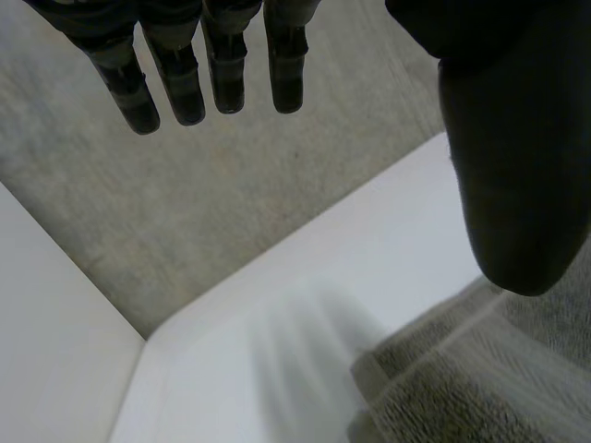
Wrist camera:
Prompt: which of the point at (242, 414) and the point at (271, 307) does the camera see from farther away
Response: The point at (271, 307).

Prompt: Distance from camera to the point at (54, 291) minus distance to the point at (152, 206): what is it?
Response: -3.9 in.

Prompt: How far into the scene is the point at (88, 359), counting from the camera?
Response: 16.4 in.

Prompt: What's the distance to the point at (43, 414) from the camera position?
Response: 12.6 in.

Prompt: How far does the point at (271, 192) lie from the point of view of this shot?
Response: 22.3 in.

